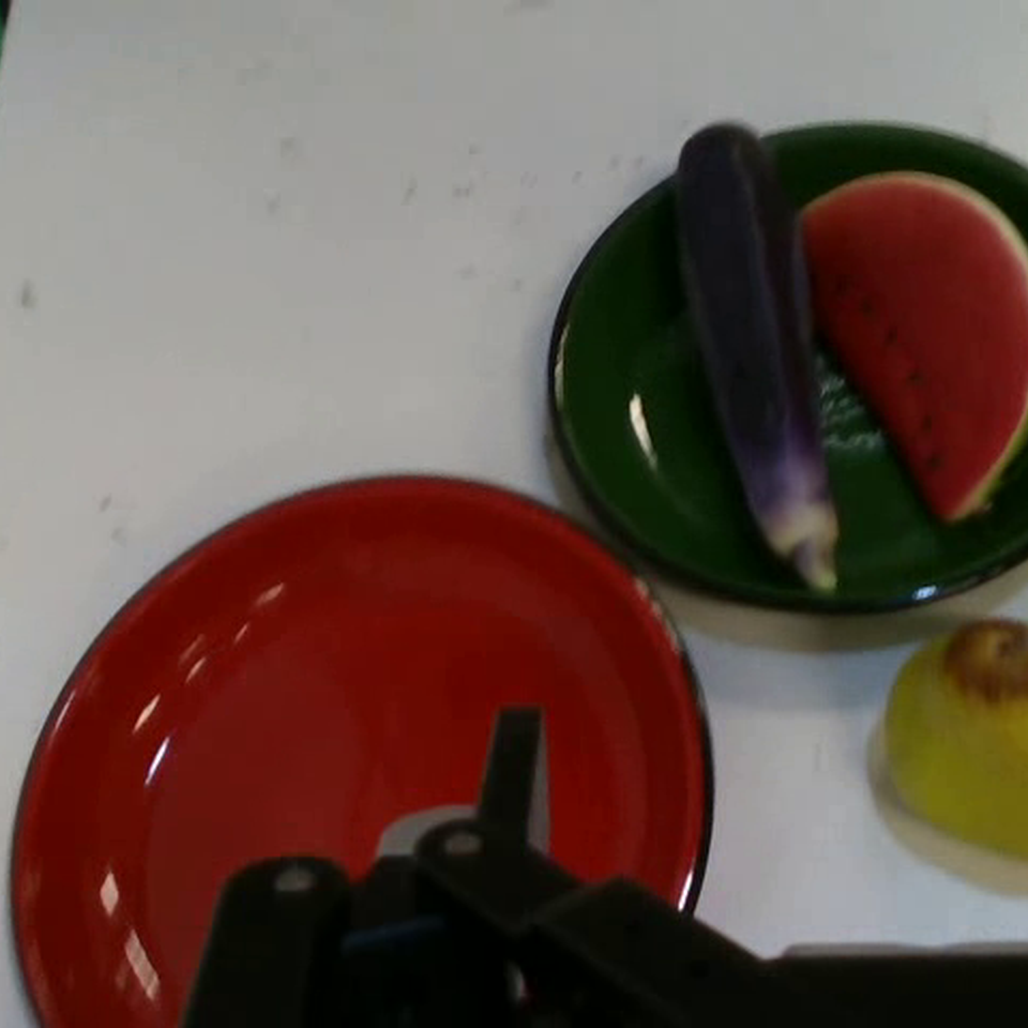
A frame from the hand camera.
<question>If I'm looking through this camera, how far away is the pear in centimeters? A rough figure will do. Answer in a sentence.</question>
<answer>Looking through the camera, the pear is about 37 centimetres away.</answer>
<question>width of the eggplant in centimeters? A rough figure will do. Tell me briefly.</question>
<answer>The true width of the eggplant is 4 centimetres.</answer>
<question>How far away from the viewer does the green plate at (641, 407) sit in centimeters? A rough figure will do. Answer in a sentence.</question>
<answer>Relative to the camera, the green plate at (641, 407) sits at a depth of 53 centimetres.</answer>
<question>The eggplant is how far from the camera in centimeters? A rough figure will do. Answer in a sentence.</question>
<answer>Seen from the camera, the eggplant lies at a depth of 49 centimetres.</answer>
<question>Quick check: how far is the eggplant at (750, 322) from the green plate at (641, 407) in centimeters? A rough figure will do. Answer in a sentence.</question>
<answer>Going straight from the eggplant to the green plate at (641, 407) covers 6 centimetres.</answer>
